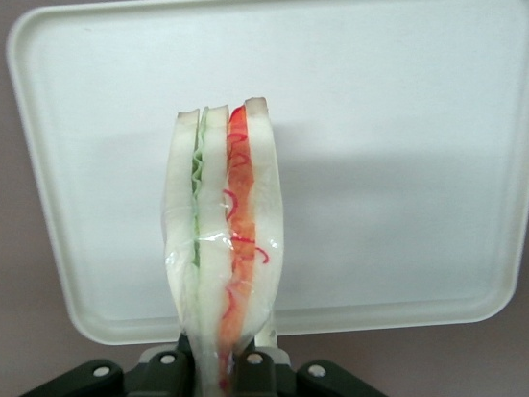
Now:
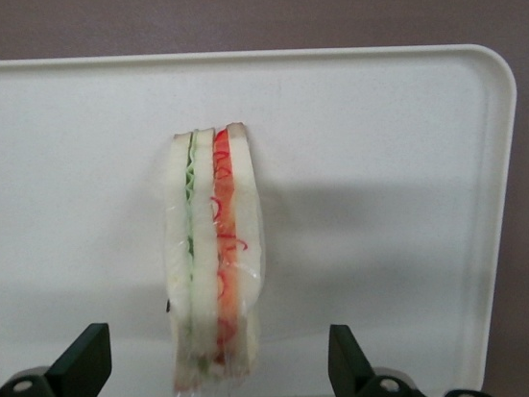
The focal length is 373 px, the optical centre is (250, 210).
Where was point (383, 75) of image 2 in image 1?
[437, 8]
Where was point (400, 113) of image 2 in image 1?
[451, 44]
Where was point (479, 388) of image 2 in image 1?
[509, 294]
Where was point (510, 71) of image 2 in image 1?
out of view
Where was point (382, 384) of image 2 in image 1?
on the gripper
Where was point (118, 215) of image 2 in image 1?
hidden
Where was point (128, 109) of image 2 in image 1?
[205, 46]
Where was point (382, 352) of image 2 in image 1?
[425, 264]
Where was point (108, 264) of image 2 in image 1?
hidden
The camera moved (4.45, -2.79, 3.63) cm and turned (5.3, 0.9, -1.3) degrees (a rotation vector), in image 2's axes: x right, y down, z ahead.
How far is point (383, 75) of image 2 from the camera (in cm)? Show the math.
Same point in image 1: (437, 8)
Lens distortion: small
Without the rotation = (437, 8) rotated by (-5.3, -0.9, 1.3) degrees = (426, 56)
Shift in x = 426 - 383 = 43 px
Pixels from centre = 426 - 250 = 176 px
Depth = (focal length · move right - pixels from centre · move ahead) / shift = (373 · 4.45 - 176 · 3.63) / 43 = (1659.85 - 638.88) / 43 = 1020.97 / 43 = 23.7 cm
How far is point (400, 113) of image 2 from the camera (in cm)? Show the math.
Same point in image 1: (451, 44)
Lens distortion: small
Without the rotation = (451, 44) rotated by (-5.3, -0.9, 1.3) degrees = (440, 89)
Shift in x = 440 - 400 = 40 px
Pixels from centre = 440 - 250 = 190 px
Depth = (focal length · move right - pixels from centre · move ahead) / shift = (373 · 4.45 - 190 · 3.63) / 40 = (1659.85 - 689.7) / 40 = 970.15 / 40 = 24.3 cm
